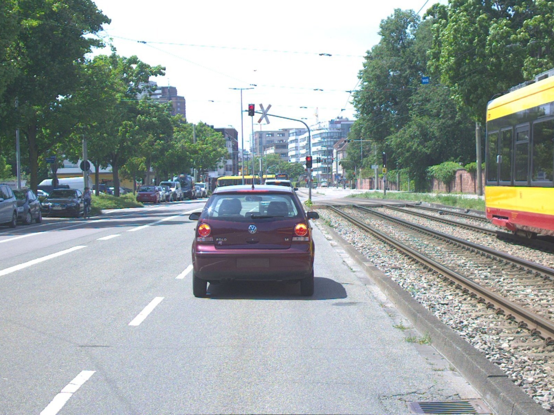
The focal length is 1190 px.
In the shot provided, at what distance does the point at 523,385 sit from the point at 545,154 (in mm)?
15781

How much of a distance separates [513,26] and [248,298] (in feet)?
162

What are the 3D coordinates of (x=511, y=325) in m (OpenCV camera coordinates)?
(2.47, 1.24, 12.49)

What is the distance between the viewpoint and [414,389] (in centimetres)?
877

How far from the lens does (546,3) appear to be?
202ft

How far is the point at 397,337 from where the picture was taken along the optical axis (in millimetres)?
11902

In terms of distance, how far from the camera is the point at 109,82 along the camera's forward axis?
65137mm

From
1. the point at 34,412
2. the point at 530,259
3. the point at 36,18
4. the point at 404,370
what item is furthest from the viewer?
the point at 36,18

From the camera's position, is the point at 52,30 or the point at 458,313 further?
the point at 52,30

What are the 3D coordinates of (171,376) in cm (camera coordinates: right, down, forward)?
(-84, 134, 946)

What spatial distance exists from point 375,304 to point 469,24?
50.1 meters

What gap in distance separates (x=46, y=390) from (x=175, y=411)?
120 centimetres

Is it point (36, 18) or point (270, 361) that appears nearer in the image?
point (270, 361)

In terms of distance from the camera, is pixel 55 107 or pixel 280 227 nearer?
pixel 280 227

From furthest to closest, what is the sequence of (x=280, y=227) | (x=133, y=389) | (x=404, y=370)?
(x=280, y=227), (x=404, y=370), (x=133, y=389)

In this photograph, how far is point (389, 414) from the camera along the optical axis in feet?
26.2

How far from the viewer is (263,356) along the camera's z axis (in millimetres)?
10528

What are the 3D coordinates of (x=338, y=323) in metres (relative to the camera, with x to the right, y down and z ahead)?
(0.67, 1.26, 12.93)

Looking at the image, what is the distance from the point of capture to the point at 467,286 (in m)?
16.7

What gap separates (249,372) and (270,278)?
5229 mm

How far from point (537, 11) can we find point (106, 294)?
166ft

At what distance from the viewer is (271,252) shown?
1481 cm

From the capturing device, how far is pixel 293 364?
10128 millimetres
